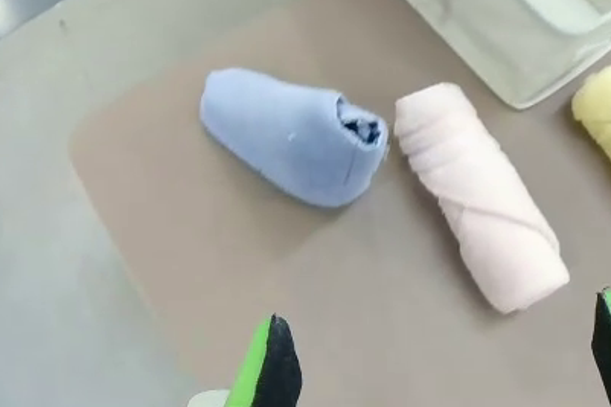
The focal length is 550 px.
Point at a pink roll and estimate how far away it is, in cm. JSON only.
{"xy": [511, 246], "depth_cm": 46.2}
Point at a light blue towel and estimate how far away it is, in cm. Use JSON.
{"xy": [311, 142], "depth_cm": 39.5}
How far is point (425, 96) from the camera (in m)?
0.505
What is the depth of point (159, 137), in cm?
53.0
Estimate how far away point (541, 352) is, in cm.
50.2
